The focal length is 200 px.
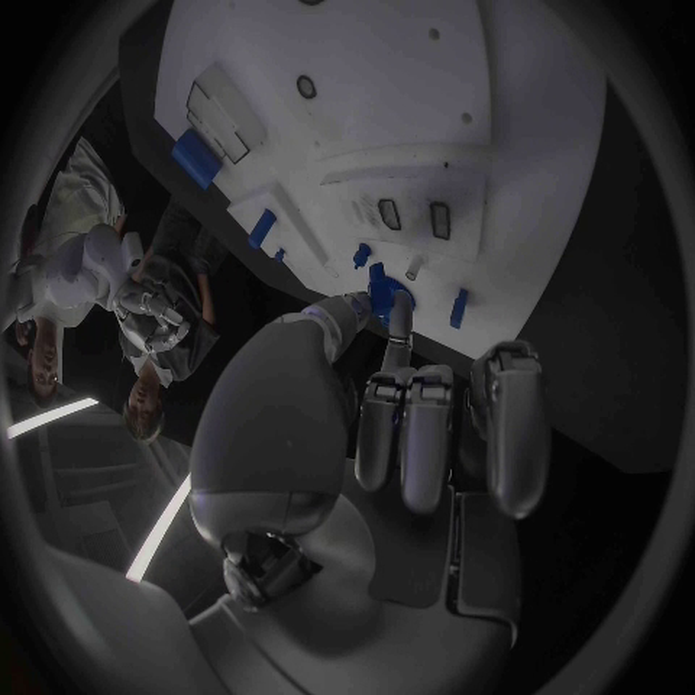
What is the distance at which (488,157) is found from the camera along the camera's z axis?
0.205 feet

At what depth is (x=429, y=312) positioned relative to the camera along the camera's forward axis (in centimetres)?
21.6

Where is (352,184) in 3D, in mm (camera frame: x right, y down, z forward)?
(2, -90, 118)

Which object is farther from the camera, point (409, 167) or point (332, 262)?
point (332, 262)

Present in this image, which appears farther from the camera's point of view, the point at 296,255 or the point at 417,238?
the point at 296,255

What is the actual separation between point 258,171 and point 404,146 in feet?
0.510

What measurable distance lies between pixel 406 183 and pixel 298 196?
0.387 ft

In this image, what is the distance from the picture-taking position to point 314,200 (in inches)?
6.46

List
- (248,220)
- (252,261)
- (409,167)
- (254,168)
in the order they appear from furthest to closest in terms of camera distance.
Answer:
(252,261) > (248,220) > (254,168) > (409,167)

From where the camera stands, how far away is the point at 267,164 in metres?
0.146

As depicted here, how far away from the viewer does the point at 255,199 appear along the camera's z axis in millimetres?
182

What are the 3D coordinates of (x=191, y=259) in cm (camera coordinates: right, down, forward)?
(-67.0, -30.0, 64.6)

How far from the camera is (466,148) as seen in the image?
2.61 inches

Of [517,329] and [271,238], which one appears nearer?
[517,329]

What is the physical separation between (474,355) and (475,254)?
0.519 feet

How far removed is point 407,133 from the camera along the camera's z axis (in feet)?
0.233

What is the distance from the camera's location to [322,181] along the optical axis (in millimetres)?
132

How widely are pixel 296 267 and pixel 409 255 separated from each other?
243 mm

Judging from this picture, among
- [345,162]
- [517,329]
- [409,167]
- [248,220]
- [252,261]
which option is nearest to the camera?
[409,167]

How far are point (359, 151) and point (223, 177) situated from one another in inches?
8.51

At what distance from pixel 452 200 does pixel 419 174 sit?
0.071 feet

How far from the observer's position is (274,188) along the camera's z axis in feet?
0.537

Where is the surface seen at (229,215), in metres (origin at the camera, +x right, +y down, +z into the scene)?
(-0.229, -0.204, 0.303)
